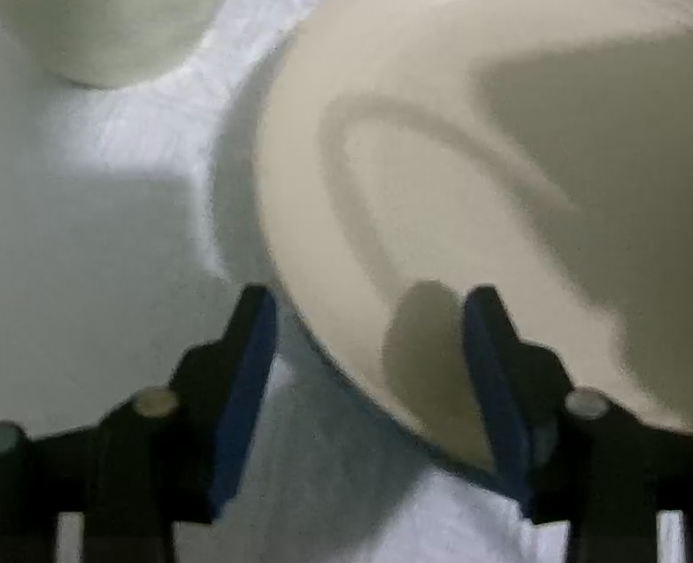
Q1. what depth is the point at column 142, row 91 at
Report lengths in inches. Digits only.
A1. 8.2

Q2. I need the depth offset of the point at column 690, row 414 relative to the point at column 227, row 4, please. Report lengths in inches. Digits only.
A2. -4.6

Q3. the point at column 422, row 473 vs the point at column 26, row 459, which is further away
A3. point at column 422, row 473

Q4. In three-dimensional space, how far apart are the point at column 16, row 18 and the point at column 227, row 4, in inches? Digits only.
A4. 4.3

